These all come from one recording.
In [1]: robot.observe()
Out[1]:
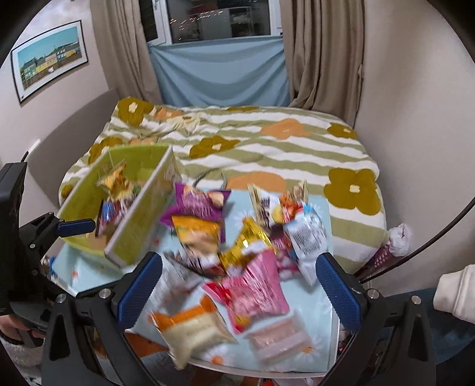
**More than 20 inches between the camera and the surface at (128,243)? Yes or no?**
no

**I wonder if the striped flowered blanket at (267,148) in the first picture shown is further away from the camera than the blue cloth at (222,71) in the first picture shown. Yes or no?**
no

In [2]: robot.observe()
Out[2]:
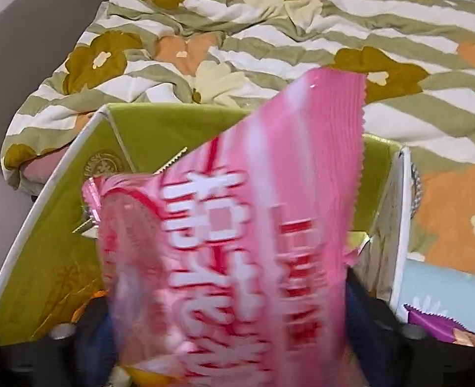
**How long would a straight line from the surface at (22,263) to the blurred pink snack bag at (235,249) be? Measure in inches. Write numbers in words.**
eight inches

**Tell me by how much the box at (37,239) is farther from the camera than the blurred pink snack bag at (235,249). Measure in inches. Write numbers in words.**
five inches

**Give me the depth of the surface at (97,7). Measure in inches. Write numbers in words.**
thirty-nine inches

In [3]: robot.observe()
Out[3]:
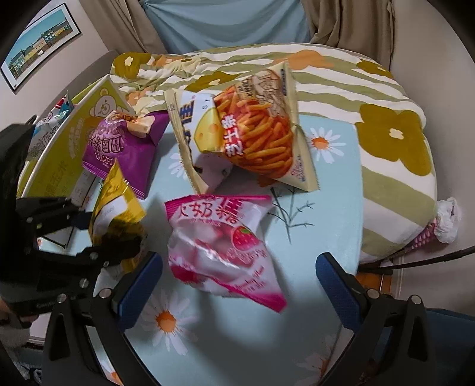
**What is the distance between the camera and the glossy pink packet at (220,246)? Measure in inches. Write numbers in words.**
four inches

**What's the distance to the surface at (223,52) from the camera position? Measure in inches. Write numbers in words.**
thirty inches

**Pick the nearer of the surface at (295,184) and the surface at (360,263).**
the surface at (295,184)

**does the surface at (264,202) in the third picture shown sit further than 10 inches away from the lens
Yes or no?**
no

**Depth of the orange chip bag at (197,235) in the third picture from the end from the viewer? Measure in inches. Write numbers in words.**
eleven inches

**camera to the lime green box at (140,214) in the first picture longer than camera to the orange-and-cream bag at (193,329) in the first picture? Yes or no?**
yes

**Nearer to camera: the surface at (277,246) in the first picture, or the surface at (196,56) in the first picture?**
the surface at (277,246) in the first picture

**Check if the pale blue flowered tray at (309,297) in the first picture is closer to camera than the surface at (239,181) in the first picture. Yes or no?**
yes

